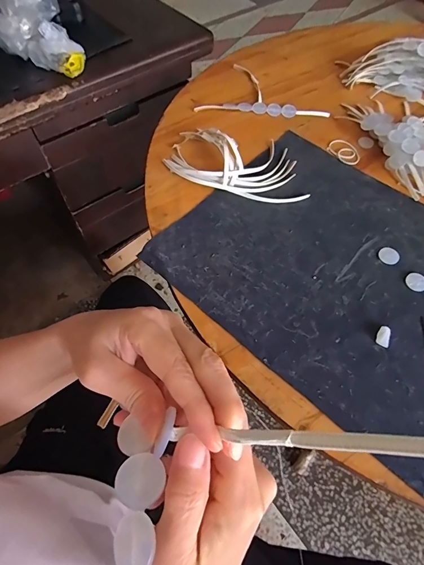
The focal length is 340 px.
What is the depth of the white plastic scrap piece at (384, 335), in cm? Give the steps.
Edges: (384, 325), (384, 348)
Actual span: about 2.6 cm
Apparent span = 348 - 325 = 23 px
Depth = focal length * actual span / apparent span = 340 * 2.6 / 23 = 38.4 cm
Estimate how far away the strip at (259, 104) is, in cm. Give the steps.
Edges: (194, 107), (329, 117)
Actual span: about 25.2 cm
Apparent span = sqrt((329 - 194)^2 + (117 - 107)^2) = 135 px
Depth = focal length * actual span / apparent span = 340 * 25.2 / 135 = 63.5 cm
